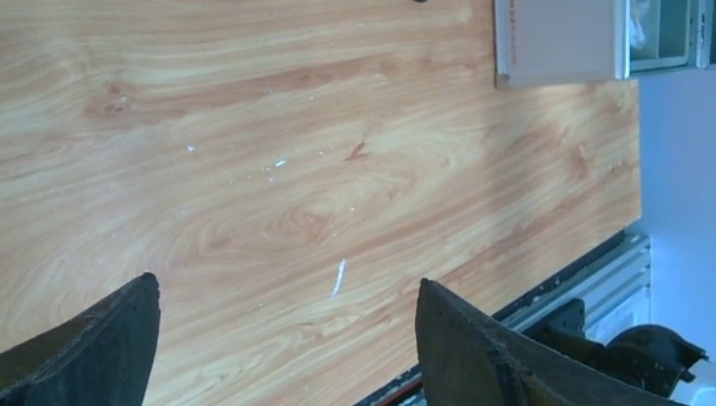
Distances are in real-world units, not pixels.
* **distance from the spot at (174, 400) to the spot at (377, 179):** 22.8 cm.
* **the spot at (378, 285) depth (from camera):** 48.1 cm.
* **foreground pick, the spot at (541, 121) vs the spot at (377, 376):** The spot at (377, 376).
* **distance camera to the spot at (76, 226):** 30.5 cm.
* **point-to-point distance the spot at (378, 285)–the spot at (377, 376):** 7.9 cm.
